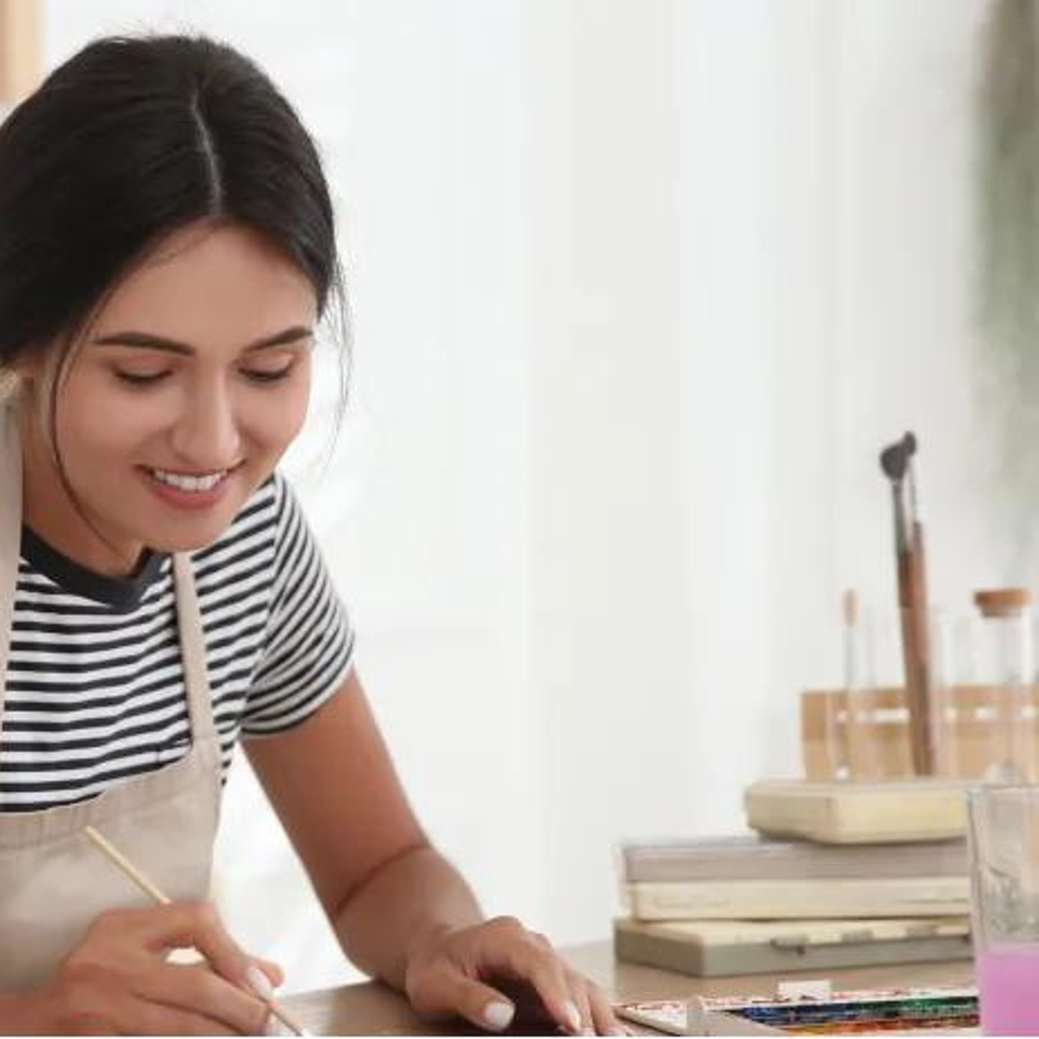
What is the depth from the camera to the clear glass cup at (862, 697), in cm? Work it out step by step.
Edges: (857, 594), (869, 779)
Actual size parallel to the image plane ≈ 14.0 cm
Size in the image = √((869 − 857)² + (779 − 594)²) = 185 px
Focal length ≈ 2420 px
Depth = focal length × actual size ÷ size in the image = 2420 × 14.0 ÷ 185 = 183.1 cm
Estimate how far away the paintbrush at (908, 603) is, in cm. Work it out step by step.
Edges: (897, 439), (927, 778)
Actual size parallel to the image plane ≈ 25.2 cm
Size in the image = √((927 − 897)² + (778 − 439)²) = 340 px
Depth = focal length × actual size ÷ size in the image = 2420 × 25.2 ÷ 340 = 179.4 cm
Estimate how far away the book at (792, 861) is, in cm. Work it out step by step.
Edges: (621, 861), (966, 854)
Actual size parallel to the image plane ≈ 24.1 cm
Size in the image = √((966 − 621)² + (861 − 854)²) = 345 px
Depth = focal length × actual size ÷ size in the image = 2420 × 24.1 ÷ 345 = 169.0 cm
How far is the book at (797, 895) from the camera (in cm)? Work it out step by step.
Edges: (625, 902), (968, 897)
Actual size parallel to the image plane ≈ 23.7 cm
Size in the image = √((968 − 625)² + (902 − 897)²) = 343 px
Depth = focal length × actual size ÷ size in the image = 2420 × 23.7 ÷ 343 = 167.2 cm
